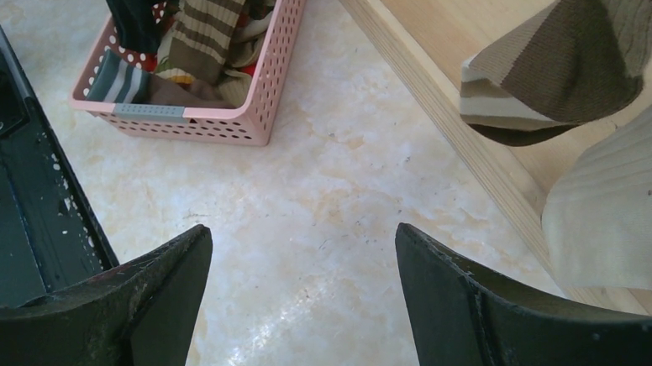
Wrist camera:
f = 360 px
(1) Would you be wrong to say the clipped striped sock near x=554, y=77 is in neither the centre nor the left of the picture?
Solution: no
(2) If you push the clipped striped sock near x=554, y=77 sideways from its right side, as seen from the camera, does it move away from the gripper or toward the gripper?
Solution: toward the gripper
